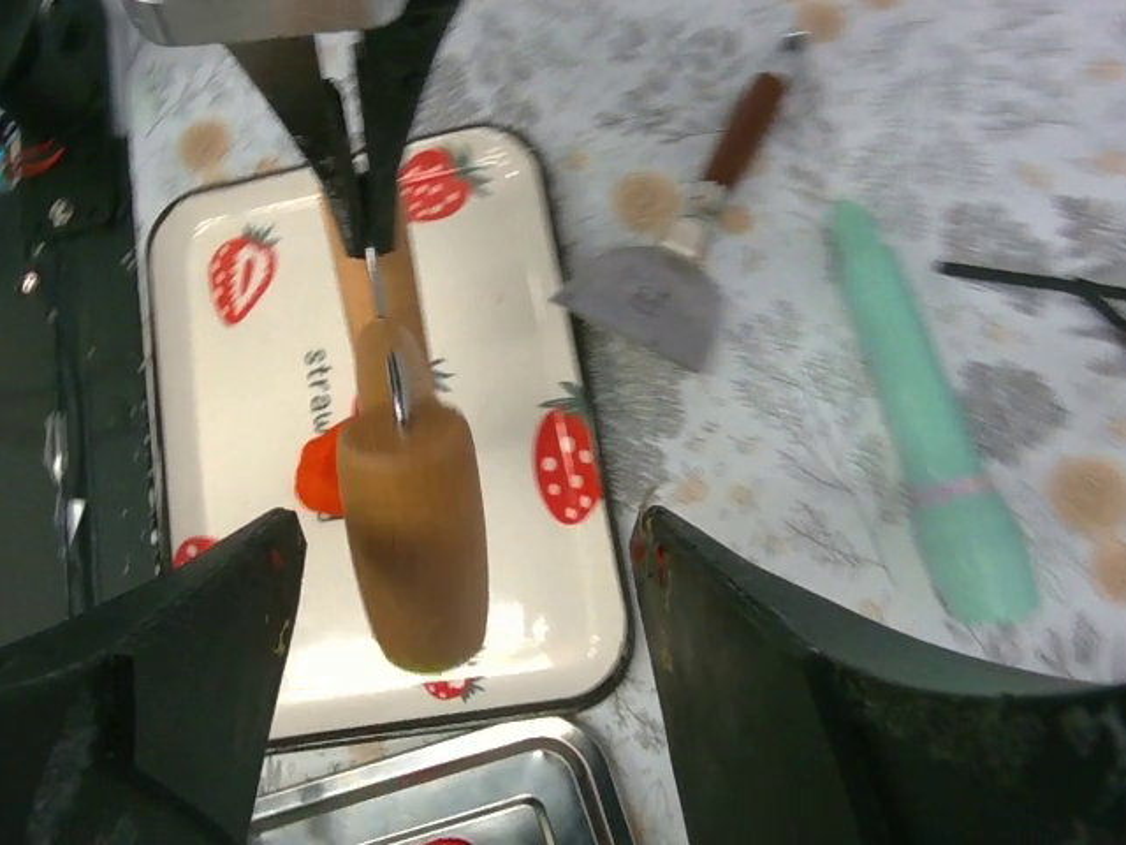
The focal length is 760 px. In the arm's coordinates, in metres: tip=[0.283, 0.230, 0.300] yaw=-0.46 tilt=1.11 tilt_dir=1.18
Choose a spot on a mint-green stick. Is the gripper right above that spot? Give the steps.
Mint-green stick: at (931, 440)
Where the gripper would land: (474, 529)
Error right in the picture ≈ 0.196 m
Error up in the picture ≈ 0.064 m
Picture right, in the arm's axes = (cos(yaw), sin(yaw)) = (cos(-0.46), sin(-0.46)) = (0.896, -0.444)
Picture up, in the arm's axes = (-sin(yaw), cos(yaw)) = (0.444, 0.896)
Move = error right · picture right + error up · picture up = 0.196 · (0.896, -0.444) + 0.064 · (0.444, 0.896) = (0.204, -0.030) m
New position = tip + move = (0.283, 0.230) + (0.204, -0.030) = (0.487, 0.200) m
Distance to move = √(0.204² + (-0.030)²) = 0.206 m
Lined up (within 0.02 m)? 0.206 ≥ 0.02, so no
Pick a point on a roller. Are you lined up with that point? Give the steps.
Roller: at (417, 511)
Where the gripper would land: (474, 529)
Error right in the picture ≈ -0.009 m
Error up in the picture ≈ 0.003 m
Picture right, in the arm's axes = (cos(yaw), sin(yaw)) = (cos(-0.46), sin(-0.46)) = (0.896, -0.444)
Picture up, in the arm's axes = (-sin(yaw), cos(yaw)) = (0.444, 0.896)
Move = error right · picture right + error up · picture up = -0.009 · (0.896, -0.444) + 0.003 · (0.444, 0.896) = (-0.007, 0.007) m
New position = tip + move = (0.283, 0.230) + (-0.007, 0.007) = (0.276, 0.237) m
Distance to move = √((-0.007)² + 0.007²) = 0.010 m
Lined up (within 0.02 m)? 0.010 < 0.02, so yes
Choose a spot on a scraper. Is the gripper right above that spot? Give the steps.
Scraper: at (650, 300)
Where the gripper would land: (474, 529)
Error right in the picture ≈ 0.062 m
Error up in the picture ≈ 0.154 m
Picture right, in the arm's axes = (cos(yaw), sin(yaw)) = (cos(-0.46), sin(-0.46)) = (0.896, -0.444)
Picture up, in the arm's axes = (-sin(yaw), cos(yaw)) = (0.444, 0.896)
Move = error right · picture right + error up · picture up = 0.062 · (0.896, -0.444) + 0.154 · (0.444, 0.896) = (0.124, 0.110) m
New position = tip + move = (0.283, 0.230) + (0.124, 0.110) = (0.407, 0.340) m
Distance to move = √(0.124² + 0.110²) = 0.166 m
Lined up (within 0.02 m)? 0.166 ≥ 0.02, so no
